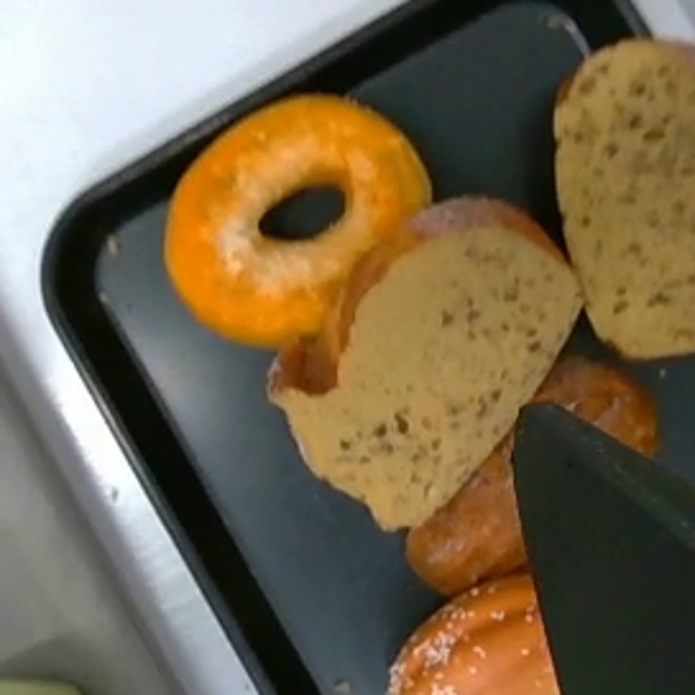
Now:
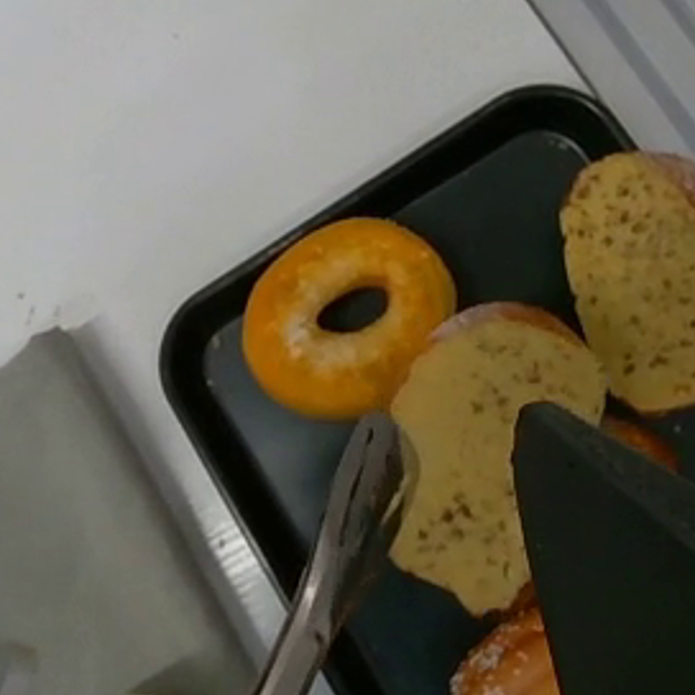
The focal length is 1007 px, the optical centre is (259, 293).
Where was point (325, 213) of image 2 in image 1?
[267, 88]
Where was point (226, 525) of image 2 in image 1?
[123, 475]
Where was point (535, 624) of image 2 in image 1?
[494, 613]
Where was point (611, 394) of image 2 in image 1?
[591, 328]
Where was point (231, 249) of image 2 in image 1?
[140, 127]
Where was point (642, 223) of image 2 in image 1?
[657, 130]
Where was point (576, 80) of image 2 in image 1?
out of view
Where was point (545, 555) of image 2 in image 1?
on the gripper
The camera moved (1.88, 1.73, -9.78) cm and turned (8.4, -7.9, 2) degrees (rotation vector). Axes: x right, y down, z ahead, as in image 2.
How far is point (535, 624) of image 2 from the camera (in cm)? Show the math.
Same point in image 1: (494, 613)
Lens distortion: small
Without the rotation = (494, 613) rotated by (-8.4, 7.9, -2) degrees = (682, 792)
Parallax in y = 792 - 624 = 168 px
Pixels from centre = 792 - 293 = 499 px
Depth = (focal length × move down - pixels from centre × move ahead) / parallax = (1007 × 1.73 - 499 × (-9.78)) / 168 = (1742.11 - (-4880.22)) / 168 = 6622.33 / 168 = 39.4 cm
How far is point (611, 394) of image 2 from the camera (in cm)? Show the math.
Same point in image 1: (591, 328)
Lens distortion: small
Without the rotation = (591, 328) rotated by (-8.4, 7.9, -2) degrees = (764, 469)
Parallax in x = 764 - 611 = 153 px
Pixels from centre = 764 - 259 = 505 px
Depth = (focal length × move right - pixels from centre × move ahead) / parallax = (1007 × 1.88 - 505 × (-9.78)) / 153 = (1893.16 - (-4938.9)) / 153 = 6832.06 / 153 = 44.7 cm
